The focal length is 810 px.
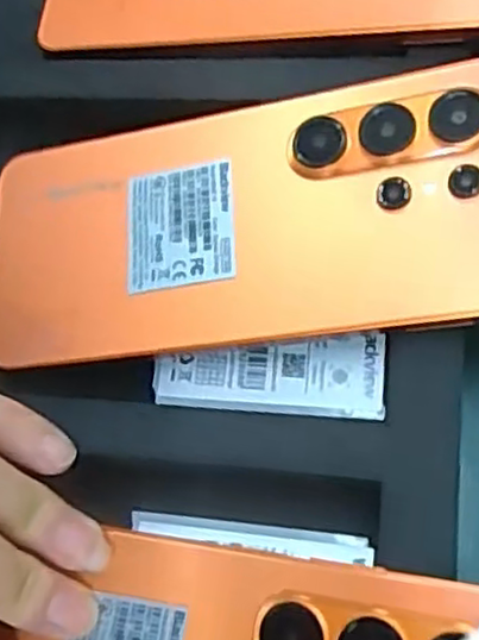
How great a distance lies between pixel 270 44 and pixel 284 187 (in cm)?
5.2

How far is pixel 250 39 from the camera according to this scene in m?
0.264

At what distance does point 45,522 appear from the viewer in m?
0.220

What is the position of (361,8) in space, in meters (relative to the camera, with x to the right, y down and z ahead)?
(0.038, -0.096, 0.251)

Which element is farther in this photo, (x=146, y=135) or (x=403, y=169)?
(x=146, y=135)

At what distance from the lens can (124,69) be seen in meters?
0.272

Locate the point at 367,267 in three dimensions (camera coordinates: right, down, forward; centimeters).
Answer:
(3.7, -1.5, 23.2)

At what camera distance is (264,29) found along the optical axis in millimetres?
262

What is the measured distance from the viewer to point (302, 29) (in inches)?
10.16

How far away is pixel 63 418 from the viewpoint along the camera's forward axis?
9.17 inches

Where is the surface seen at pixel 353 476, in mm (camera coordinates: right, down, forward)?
(31, 42, 219)

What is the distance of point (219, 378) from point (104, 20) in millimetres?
136

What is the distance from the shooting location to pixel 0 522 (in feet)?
0.697

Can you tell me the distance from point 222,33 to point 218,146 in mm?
42

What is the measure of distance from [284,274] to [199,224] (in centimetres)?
3.1

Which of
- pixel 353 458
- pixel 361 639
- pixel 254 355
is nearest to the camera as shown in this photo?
pixel 361 639

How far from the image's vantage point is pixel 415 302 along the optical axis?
22.4 centimetres

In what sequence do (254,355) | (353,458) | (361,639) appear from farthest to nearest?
(254,355), (353,458), (361,639)

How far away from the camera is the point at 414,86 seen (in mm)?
238

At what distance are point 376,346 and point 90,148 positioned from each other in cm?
11.5

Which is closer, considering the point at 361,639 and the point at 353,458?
the point at 361,639

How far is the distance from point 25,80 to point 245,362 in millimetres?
125
